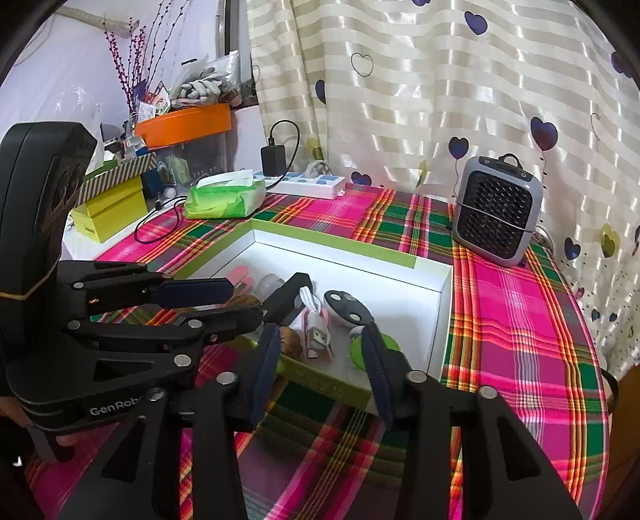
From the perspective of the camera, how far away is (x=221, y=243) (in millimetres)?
263

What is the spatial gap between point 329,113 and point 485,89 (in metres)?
0.315

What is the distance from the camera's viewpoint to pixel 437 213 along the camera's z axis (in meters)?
0.406

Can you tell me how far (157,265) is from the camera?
0.952ft

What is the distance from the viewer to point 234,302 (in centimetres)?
19.3

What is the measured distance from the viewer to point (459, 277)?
257 mm

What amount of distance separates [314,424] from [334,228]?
0.270 m

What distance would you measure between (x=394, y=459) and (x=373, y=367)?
3.38 inches

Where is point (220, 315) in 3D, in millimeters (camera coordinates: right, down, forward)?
(-52, 25, 122)

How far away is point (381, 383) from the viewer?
0.267 ft

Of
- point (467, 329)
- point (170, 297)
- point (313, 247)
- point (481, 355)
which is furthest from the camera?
point (313, 247)

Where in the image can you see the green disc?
(357,352)

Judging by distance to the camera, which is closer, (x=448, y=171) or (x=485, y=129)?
(x=485, y=129)

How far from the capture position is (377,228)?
0.355 meters

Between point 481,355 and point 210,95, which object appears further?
point 210,95

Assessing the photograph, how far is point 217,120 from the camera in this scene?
48.9cm

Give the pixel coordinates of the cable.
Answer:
[316,332]

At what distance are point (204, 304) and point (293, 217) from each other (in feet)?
0.832

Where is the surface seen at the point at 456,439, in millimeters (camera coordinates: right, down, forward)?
(94, 117, 118)
